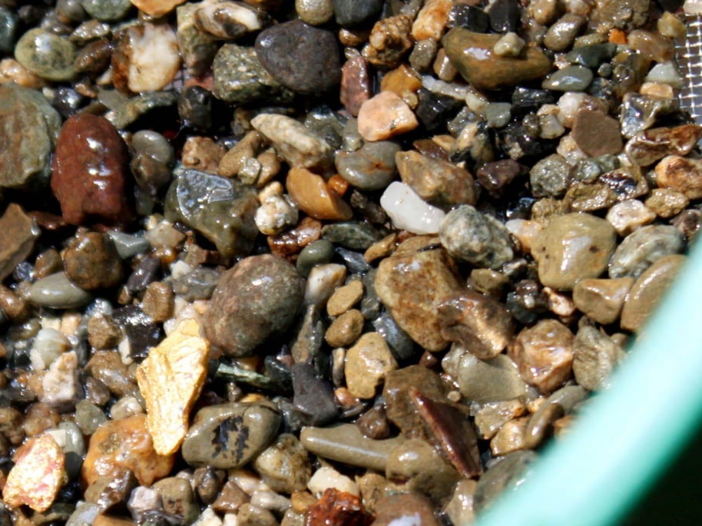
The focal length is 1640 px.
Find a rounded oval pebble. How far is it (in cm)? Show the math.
Pixel: (253, 303)
Edge pixels: (213, 343), (291, 265)
Span in pixels = √((291 − 213)² + (343 − 265)²) = 110 px
Actual span ≈ 1.1 cm
Depth = focal length × actual span / span in pixels = 1640 × 1.1 / 110 = 16.4 cm
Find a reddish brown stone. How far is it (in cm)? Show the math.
Pixel: (91, 170)
Edge pixels: (84, 114), (97, 219)
Span in pixels = √((97 − 84)² + (219 − 114)²) = 106 px
Actual span ≈ 1.2 cm
Depth = focal length × actual span / span in pixels = 1640 × 1.2 / 106 = 18.6 cm
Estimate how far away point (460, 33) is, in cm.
17.3
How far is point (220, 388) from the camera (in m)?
0.172
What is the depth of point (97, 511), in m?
0.168
